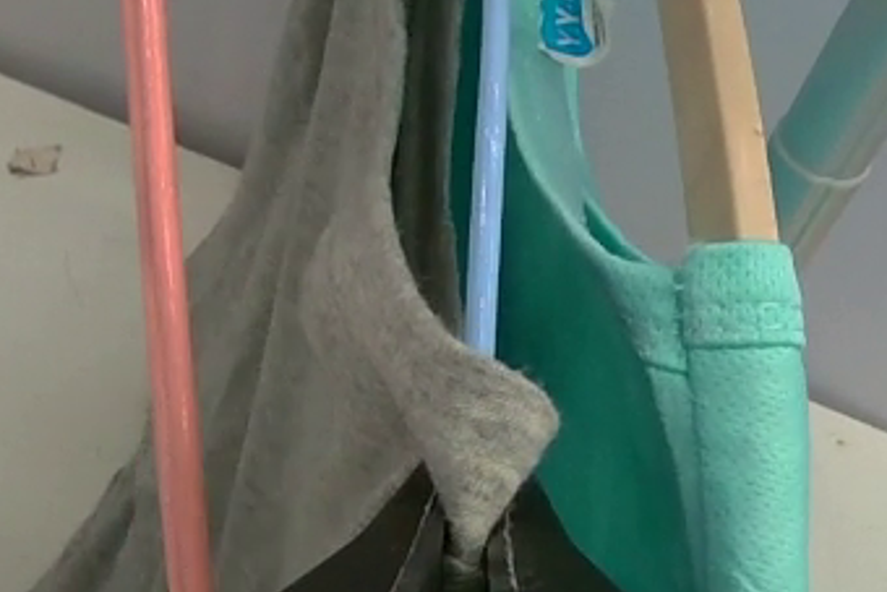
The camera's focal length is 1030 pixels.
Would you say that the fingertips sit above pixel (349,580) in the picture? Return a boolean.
True
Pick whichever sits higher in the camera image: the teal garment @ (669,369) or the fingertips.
The teal garment @ (669,369)
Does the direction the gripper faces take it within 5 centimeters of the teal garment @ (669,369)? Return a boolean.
True
